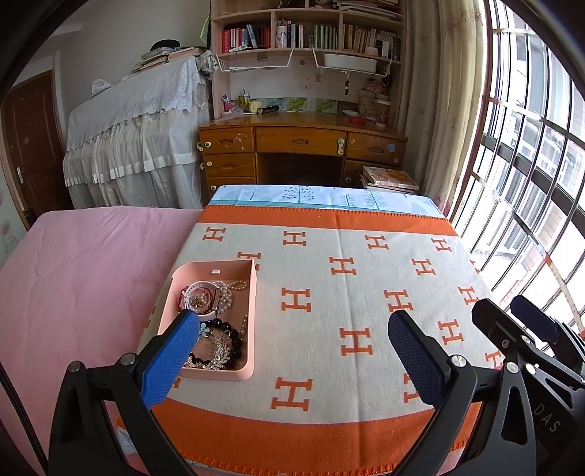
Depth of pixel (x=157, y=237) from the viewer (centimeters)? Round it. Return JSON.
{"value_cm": 65}
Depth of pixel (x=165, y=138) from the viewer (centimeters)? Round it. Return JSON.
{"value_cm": 104}
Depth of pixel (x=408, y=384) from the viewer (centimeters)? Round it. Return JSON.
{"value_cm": 24}
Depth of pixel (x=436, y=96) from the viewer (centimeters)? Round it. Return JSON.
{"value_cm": 68}
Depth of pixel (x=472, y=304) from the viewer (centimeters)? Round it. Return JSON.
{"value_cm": 32}
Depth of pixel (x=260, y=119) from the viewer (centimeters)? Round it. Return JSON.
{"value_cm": 117}
